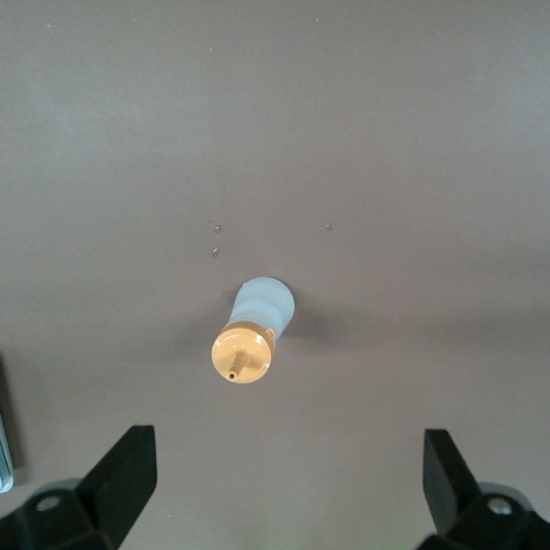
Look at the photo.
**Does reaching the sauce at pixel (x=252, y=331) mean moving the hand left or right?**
Left

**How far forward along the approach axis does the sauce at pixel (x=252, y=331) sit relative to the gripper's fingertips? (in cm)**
23.1 centimeters

